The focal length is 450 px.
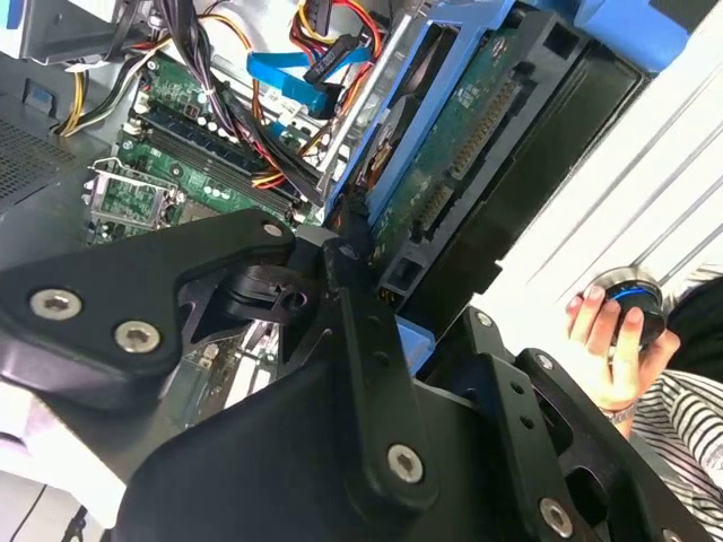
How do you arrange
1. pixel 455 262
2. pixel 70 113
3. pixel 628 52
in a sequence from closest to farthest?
pixel 628 52 → pixel 455 262 → pixel 70 113

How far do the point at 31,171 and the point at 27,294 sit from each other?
1.053ft

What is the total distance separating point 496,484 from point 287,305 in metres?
0.058

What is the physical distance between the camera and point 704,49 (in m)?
0.344

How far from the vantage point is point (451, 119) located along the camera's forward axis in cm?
11.4

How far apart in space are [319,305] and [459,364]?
37mm

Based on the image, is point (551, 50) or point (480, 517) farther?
point (551, 50)

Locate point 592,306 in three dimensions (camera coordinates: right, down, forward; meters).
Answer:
(0.226, 0.036, 0.432)

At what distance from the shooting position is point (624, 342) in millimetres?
412

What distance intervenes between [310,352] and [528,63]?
0.075m

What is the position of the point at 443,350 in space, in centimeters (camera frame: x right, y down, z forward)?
(2.2, 2.2, 11.9)

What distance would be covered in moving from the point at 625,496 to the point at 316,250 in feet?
0.282

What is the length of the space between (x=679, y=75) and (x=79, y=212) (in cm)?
51.3

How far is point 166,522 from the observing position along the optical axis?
1.97 inches

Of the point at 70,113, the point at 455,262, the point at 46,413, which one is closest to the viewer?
the point at 46,413

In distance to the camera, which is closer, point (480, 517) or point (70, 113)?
point (480, 517)

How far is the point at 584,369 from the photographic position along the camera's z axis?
43.9 centimetres

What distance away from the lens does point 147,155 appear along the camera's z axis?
1.251ft

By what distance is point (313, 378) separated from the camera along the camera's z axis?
7.9 cm

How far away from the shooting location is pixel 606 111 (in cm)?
9.0

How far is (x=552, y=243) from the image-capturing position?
435 mm

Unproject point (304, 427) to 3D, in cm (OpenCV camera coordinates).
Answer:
(-0.8, 2.4, 6.9)

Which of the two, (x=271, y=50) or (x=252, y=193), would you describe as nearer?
(x=271, y=50)
